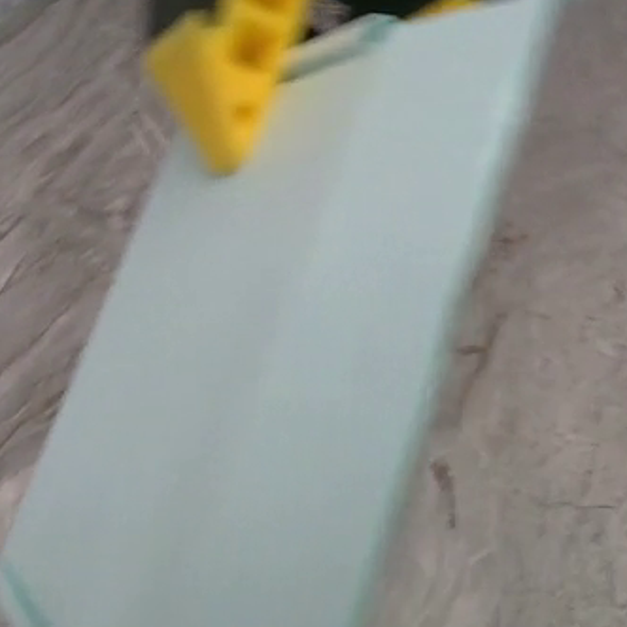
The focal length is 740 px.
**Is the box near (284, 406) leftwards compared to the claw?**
yep

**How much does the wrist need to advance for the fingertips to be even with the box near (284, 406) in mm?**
44 millimeters

